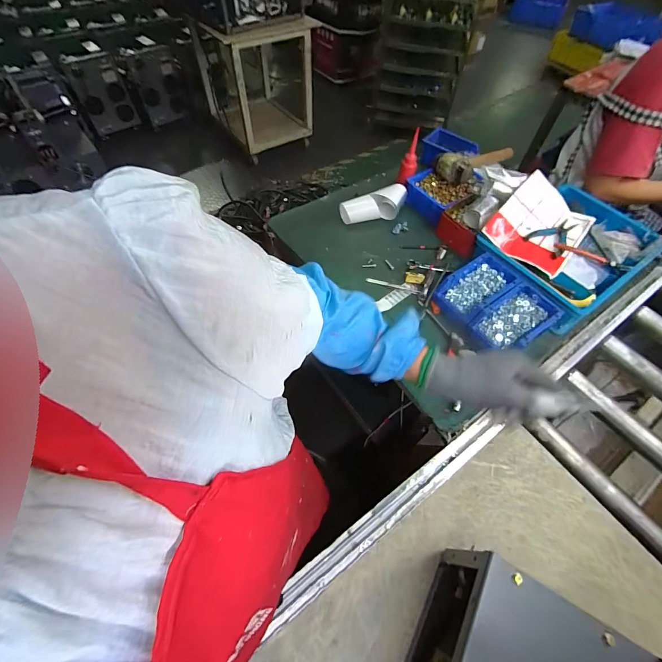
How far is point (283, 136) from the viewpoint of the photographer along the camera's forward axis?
8.145 ft

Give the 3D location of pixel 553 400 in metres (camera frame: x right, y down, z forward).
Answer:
(0.237, 0.073, 0.351)

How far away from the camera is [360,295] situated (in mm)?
404

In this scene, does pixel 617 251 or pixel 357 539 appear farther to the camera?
pixel 617 251

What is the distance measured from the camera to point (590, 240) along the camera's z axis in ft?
2.663

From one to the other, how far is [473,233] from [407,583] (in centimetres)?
71.9

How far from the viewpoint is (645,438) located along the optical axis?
0.646m

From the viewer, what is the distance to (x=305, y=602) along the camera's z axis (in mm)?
493

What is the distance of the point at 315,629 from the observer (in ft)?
1.564

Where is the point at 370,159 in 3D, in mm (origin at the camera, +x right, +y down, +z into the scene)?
(319, -1385, 2616)

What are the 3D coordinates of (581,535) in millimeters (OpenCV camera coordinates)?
(409, 333, 543)

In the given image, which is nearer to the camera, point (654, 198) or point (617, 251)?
point (617, 251)

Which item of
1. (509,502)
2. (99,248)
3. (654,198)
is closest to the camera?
(99,248)

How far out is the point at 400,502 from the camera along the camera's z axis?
570mm

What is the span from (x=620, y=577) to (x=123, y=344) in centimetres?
76.1

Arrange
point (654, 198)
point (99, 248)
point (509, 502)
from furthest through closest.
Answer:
point (654, 198), point (509, 502), point (99, 248)

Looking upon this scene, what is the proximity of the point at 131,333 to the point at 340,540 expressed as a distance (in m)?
0.530

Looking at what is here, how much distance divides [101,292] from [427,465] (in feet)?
1.953

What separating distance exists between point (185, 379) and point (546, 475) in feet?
2.178

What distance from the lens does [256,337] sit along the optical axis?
0.674ft

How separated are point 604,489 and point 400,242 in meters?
0.665

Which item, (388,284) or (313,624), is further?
(388,284)

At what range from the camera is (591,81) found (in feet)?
4.893
